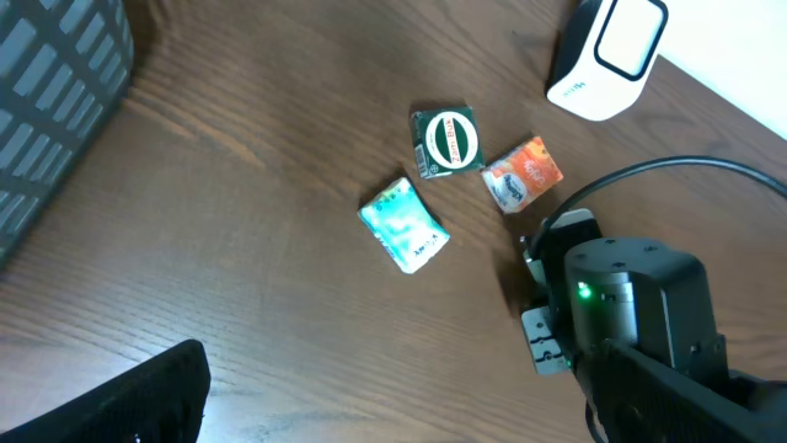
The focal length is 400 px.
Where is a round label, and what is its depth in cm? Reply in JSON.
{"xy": [451, 135], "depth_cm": 39.3}
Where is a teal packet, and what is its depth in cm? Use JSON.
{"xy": [397, 219], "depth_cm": 36.0}
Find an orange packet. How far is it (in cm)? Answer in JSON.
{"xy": [523, 174], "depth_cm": 41.4}
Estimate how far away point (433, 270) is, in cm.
40.2
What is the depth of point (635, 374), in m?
0.079
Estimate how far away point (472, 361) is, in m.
0.408
